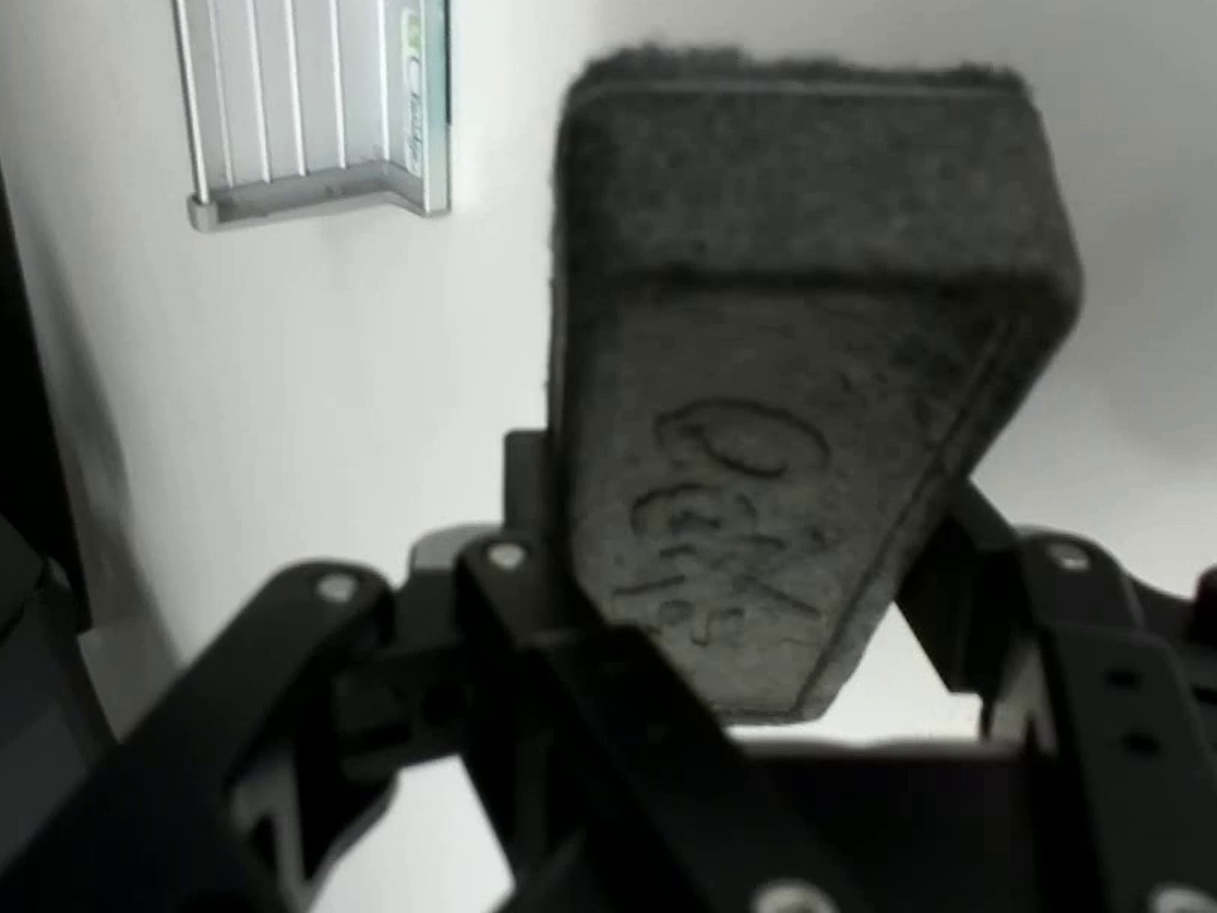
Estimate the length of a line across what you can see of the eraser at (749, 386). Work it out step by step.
Real size ≈ 4.7 cm
Opposite edges: (549, 382), (1026, 392)
Apparent size = √((1026 − 549)² + (392 − 382)²) = 477 px
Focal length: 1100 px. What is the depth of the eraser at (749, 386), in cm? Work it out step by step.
Distance from the camera = focal length × real size ÷ apparent size = 1100 × 4.7 ÷ 477 = 10.8 cm
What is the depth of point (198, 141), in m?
0.323
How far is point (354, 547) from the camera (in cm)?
52.9
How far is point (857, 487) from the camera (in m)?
0.123
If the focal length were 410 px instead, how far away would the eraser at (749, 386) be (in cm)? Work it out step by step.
Distance from the camera = focal length × real size ÷ apparent size = 410 × 4.7 ÷ 477 = 4.0 cm
